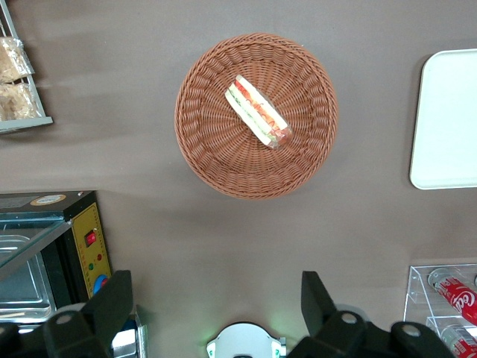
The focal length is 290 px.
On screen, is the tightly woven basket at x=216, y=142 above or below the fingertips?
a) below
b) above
b)
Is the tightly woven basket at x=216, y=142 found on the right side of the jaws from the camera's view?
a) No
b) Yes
a)
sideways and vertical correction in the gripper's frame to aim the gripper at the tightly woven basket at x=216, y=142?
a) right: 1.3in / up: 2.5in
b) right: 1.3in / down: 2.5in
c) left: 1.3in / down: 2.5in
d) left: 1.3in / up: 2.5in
d)
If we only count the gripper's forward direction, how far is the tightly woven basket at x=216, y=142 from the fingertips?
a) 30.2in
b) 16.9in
b)
